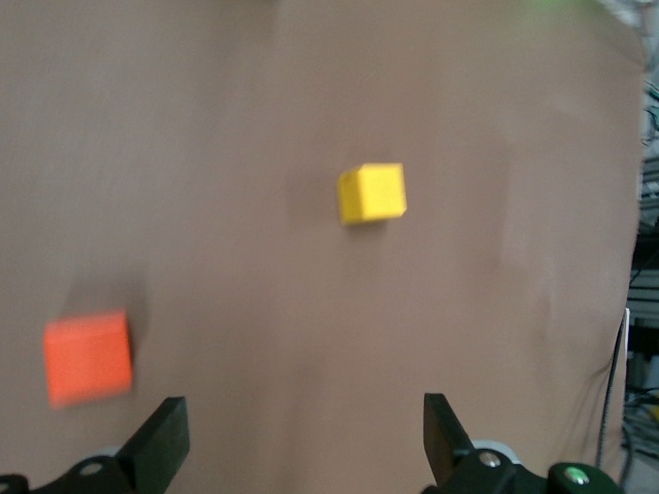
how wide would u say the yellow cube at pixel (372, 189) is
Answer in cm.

Looks like 6.7 centimeters.

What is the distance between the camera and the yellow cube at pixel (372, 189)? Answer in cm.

That's 39.8 centimeters.

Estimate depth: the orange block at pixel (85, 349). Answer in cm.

Roughly 27.9 centimeters.

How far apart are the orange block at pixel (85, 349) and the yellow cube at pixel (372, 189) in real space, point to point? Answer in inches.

roughly 10.9 inches

